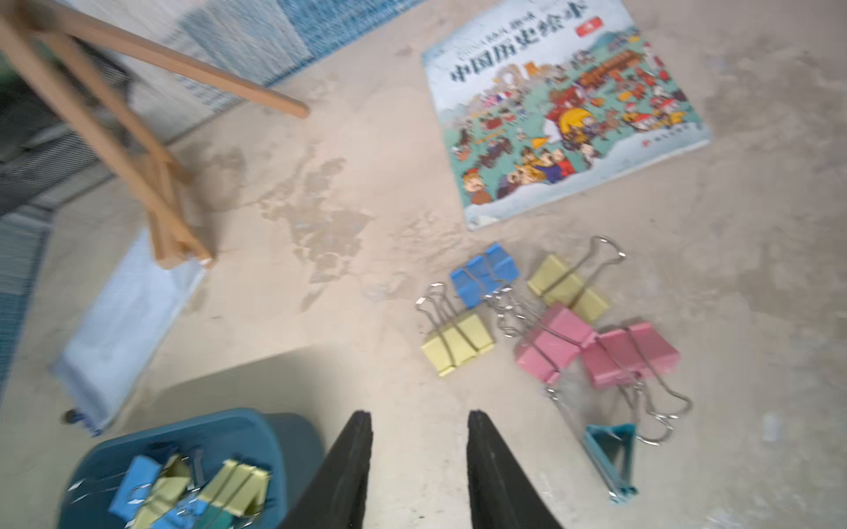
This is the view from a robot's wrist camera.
Question: Camera distance of the book, in centimeters? Round it. Reply in plain English.
Answer: About 28 centimeters from the camera.

Question: Ignore everything else; how wide is the blue binder clip at pixel (489, 270), in centimeters? Round it. Reply in plain English.
Answer: That'd be about 3 centimeters.

Question: What would the blue binder clip at pixel (489, 270) measure tip to tip, in centimeters? Round it. Reply in plain English.
Answer: My estimate is 5 centimeters.

